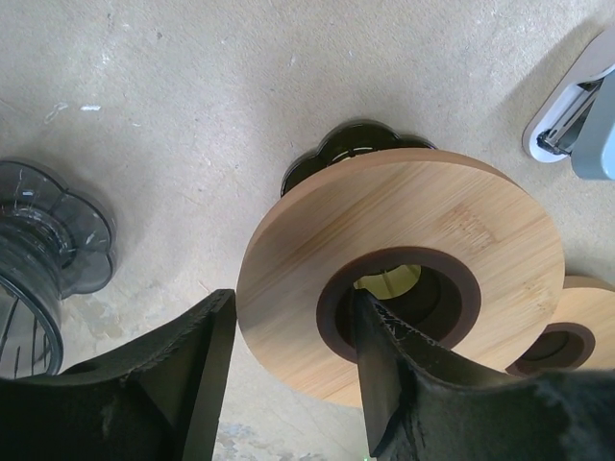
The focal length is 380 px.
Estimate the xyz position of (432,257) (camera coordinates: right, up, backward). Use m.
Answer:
(0.040, -0.008, -0.125)

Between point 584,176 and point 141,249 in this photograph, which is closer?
point 584,176

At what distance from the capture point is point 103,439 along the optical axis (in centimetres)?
5.6

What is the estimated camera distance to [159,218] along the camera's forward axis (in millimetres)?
225

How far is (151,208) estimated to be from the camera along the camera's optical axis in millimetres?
222

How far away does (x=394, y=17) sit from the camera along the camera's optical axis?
0.171 m

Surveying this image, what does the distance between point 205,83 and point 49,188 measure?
0.339 feet

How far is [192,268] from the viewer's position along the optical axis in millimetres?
246

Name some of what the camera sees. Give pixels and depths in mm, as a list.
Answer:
- round wooden collar (423, 221): 118 mm

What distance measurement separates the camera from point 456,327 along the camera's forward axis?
0.143 metres

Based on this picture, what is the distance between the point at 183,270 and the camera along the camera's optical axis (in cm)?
24.7

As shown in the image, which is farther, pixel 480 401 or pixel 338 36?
pixel 338 36

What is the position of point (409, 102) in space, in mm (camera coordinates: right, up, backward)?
(50, 67, -191)

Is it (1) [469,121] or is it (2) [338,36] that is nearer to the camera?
(2) [338,36]

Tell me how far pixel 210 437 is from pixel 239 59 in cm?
16.0

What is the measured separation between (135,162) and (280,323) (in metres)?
0.130

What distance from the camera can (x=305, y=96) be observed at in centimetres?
18.9

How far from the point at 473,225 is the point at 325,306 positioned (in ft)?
0.189
